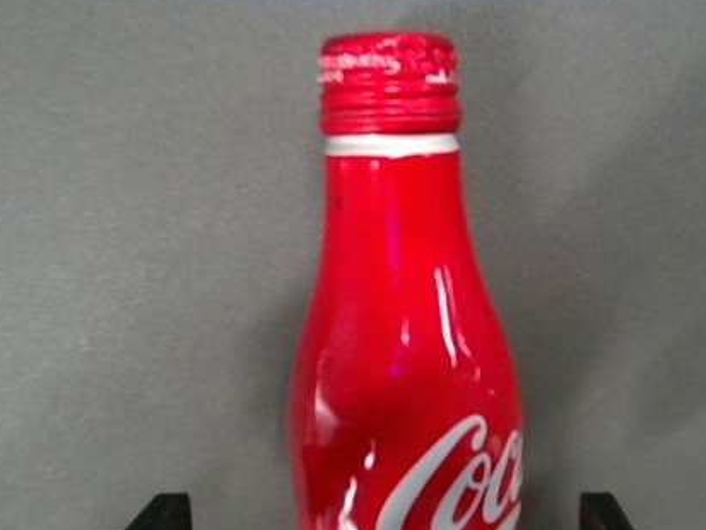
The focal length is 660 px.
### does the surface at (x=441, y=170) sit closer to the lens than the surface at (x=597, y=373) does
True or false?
true

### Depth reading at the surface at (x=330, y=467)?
126 mm

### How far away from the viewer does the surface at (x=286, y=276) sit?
168 mm

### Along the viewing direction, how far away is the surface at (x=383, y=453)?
121 mm

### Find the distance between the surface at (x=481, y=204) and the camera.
159 mm

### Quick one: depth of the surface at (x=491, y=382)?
126 mm

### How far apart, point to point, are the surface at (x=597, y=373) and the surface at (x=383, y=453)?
73 mm

